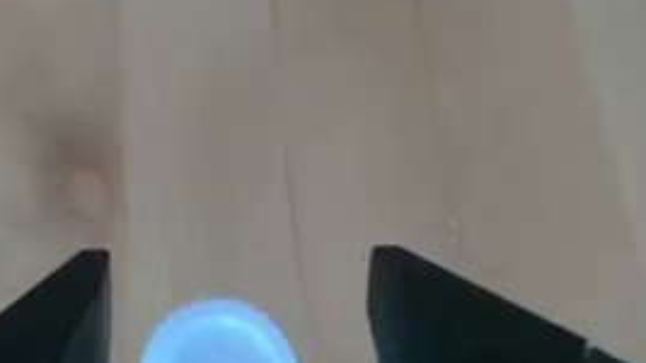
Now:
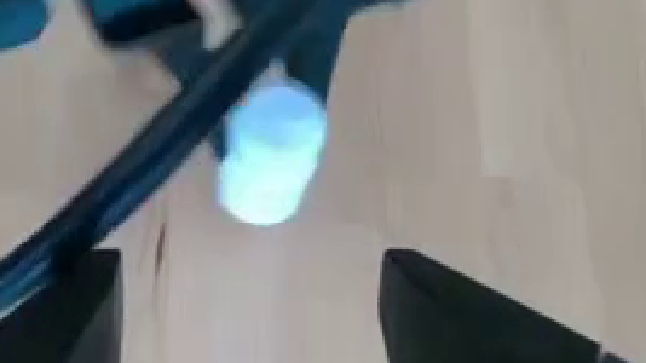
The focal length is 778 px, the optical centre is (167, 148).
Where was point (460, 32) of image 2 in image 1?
[571, 70]
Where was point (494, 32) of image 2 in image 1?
[627, 64]
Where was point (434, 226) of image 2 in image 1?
out of view
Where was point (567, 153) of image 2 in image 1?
out of view
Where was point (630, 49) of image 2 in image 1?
out of view
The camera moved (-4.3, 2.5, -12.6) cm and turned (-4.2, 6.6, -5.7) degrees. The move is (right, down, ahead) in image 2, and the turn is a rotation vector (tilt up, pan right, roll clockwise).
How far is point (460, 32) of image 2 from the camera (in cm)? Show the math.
Same point in image 1: (571, 70)
Lens distortion: small
Without the rotation = (571, 70) rotated by (4.2, -6.6, 5.7) degrees = (474, 52)
Shift in y = 52 - 32 = 20 px
Pixels from centre = 52 - 148 = -96 px
Depth = (focal length · move down - pixels from centre · move ahead) / shift = (778 · 2.5 - (-96) · (-12.6)) / 20 = (1945 - 1209.6) / 20 = 735.4 / 20 = 36.8 cm
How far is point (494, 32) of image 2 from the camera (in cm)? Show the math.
Same point in image 1: (627, 64)
Lens distortion: small
Without the rotation = (627, 64) rotated by (4.2, -6.6, 5.7) degrees = (525, 52)
Shift in x = 525 - 494 = 31 px
Pixels from centre = 525 - 167 = 358 px
Depth = (focal length · move right - pixels from centre · move ahead) / shift = (778 · (-4.3) - 358 · (-12.6)) / 31 = (-3345.4 - (-4510.8)) / 31 = 1165.4 / 31 = 37.6 cm
